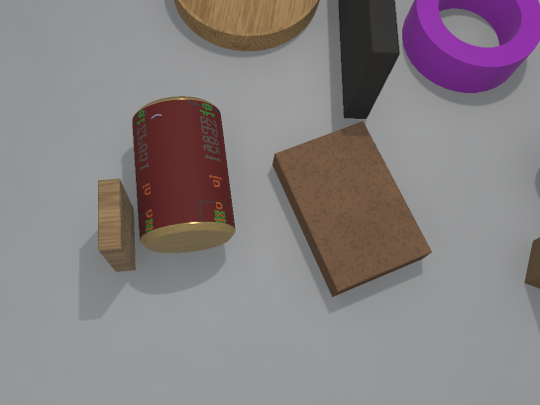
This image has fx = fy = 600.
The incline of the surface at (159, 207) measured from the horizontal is 30°.
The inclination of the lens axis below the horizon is 72°.
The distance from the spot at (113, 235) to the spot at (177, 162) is 0.071 metres.
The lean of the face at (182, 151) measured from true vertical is 85°.
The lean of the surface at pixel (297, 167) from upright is 90°.
